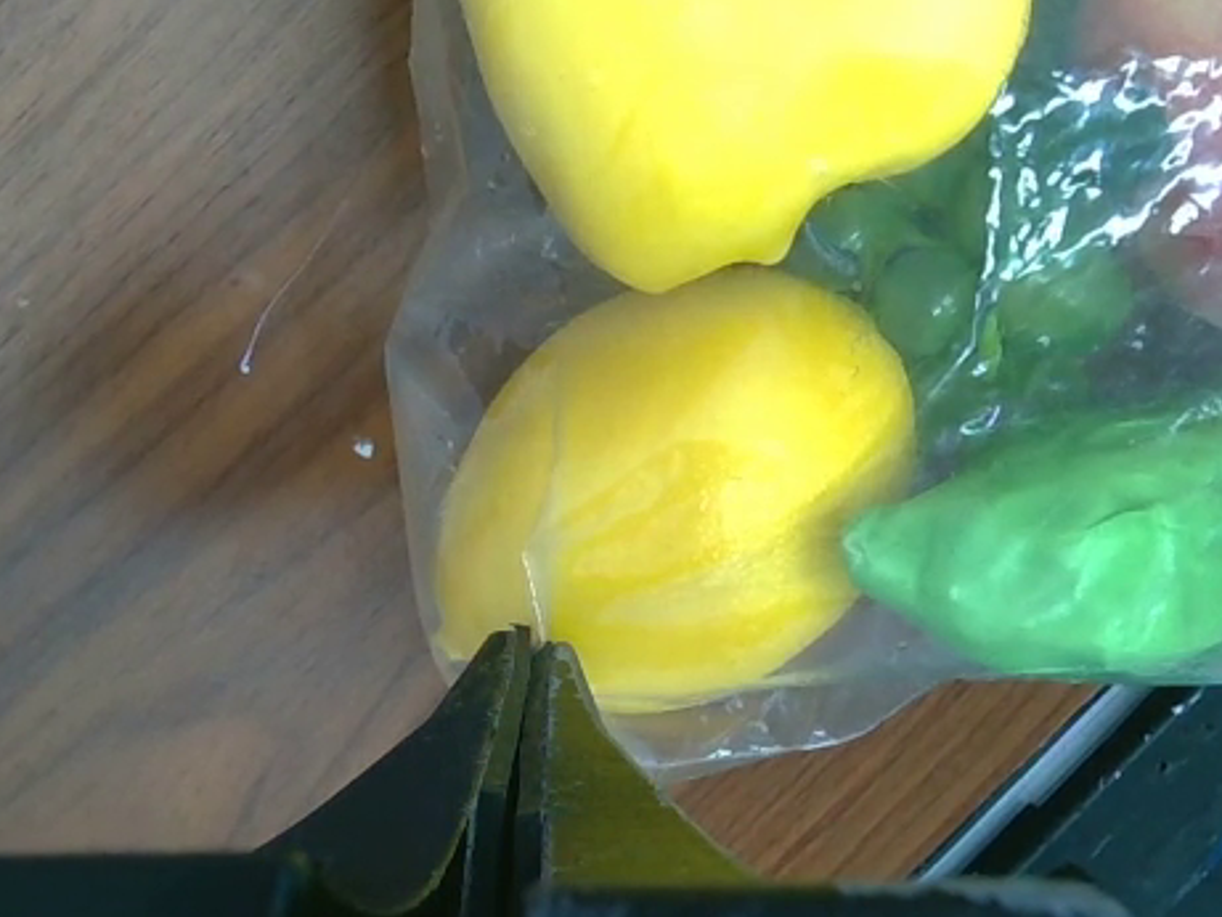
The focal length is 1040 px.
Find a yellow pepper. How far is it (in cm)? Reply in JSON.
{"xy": [722, 33], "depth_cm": 12.7}
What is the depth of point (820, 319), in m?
0.156
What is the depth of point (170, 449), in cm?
18.0
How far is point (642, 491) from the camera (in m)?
0.150
